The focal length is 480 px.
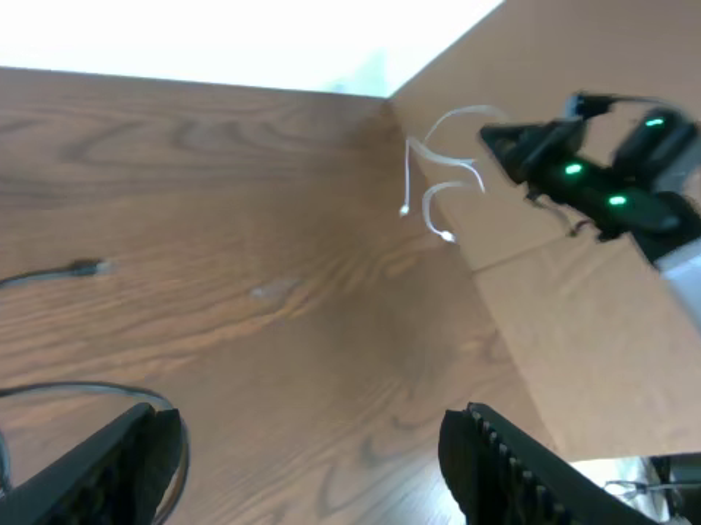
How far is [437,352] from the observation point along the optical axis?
2.638ft

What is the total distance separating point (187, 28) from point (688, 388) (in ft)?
3.005

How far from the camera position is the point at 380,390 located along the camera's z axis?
2.206 ft

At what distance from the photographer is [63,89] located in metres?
0.493

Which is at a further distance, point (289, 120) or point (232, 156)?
point (289, 120)

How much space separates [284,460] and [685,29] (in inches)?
31.86

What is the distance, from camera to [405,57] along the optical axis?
0.884 meters

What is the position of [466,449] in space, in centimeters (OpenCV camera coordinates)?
(2.3, 3.7, 9.6)

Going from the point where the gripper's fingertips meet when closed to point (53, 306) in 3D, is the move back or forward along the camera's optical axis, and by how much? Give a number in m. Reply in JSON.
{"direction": "forward", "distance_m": 0.313}

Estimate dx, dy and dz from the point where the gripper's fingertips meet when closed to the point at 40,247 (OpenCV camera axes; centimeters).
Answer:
(-28.0, -4.8, 32.3)

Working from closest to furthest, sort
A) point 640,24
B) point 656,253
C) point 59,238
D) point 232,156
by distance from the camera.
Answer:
point 59,238, point 656,253, point 232,156, point 640,24

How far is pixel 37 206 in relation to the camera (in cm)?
42.8

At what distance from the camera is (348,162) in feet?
2.724

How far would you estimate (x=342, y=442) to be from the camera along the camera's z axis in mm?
589

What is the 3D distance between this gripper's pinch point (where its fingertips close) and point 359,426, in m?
0.555

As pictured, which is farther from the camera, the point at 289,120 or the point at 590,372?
the point at 590,372

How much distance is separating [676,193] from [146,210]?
548 mm

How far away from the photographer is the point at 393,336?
73.9cm

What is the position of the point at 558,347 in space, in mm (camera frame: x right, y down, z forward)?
(385, 160, 917)

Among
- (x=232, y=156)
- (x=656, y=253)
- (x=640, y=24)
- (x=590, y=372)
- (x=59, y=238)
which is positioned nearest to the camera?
(x=59, y=238)

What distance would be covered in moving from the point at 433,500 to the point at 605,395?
0.418 meters

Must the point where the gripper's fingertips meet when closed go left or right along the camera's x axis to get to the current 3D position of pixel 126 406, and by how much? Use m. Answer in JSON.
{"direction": "left", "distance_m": 0.199}

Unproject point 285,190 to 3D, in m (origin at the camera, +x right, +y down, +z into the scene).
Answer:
(-0.096, -0.105, 0.689)

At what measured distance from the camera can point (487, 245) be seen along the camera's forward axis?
37.87 inches

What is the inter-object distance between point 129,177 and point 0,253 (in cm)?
16.1

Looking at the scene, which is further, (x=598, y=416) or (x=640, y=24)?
(x=598, y=416)

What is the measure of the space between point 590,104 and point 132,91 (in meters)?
0.555
